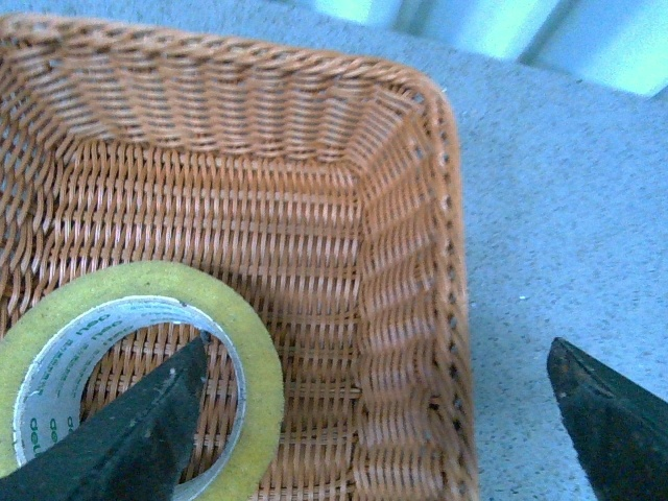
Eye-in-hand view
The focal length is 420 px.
* **the tape side relative to gripper (left/right):** left
* **the basket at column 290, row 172 fingertip range:** 171 mm
* **viewer distance to the tape:** 153 mm
